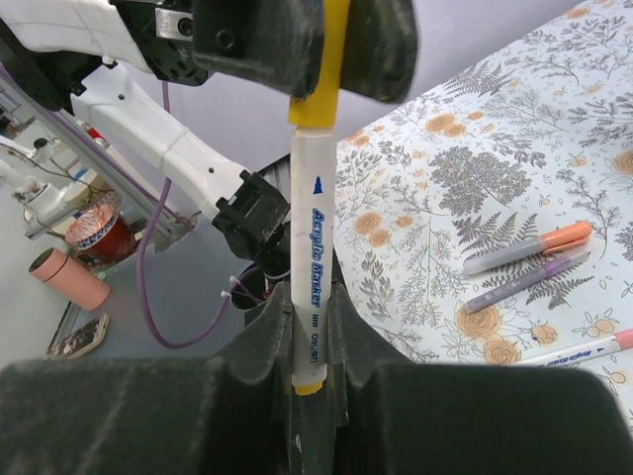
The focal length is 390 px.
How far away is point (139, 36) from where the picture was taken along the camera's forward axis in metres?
0.259

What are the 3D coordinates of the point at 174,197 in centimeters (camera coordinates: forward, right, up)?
(80.3, -29.5, 9.2)

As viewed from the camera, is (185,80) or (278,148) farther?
(278,148)

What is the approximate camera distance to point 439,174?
53.2 cm

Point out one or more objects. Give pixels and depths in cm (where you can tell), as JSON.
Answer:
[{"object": "floral tablecloth", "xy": [425, 198], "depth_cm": 51.3}, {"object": "white acrylic-marker pen", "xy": [312, 233]}, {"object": "pink-ended white pen", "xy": [593, 351], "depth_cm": 29.5}, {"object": "orange-capped grey pen", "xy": [524, 249], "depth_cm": 37.1}, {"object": "purple pen", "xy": [519, 284], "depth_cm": 35.9}]

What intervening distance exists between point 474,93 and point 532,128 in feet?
0.501

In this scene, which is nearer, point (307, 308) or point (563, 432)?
point (563, 432)

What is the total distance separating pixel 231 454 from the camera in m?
0.052

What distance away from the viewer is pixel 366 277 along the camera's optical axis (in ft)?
1.546

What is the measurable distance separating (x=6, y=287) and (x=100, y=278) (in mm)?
1800

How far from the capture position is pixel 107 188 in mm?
899

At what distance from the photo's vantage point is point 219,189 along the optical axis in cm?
44.8

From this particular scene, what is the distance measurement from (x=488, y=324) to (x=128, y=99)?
0.434 meters

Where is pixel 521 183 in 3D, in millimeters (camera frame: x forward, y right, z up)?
(451, 239, 68)

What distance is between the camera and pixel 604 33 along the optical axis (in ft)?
1.850

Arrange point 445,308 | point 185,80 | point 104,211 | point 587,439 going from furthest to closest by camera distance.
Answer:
point 104,211
point 445,308
point 185,80
point 587,439

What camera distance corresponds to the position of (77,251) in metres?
0.843

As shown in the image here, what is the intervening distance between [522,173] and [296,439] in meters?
0.390
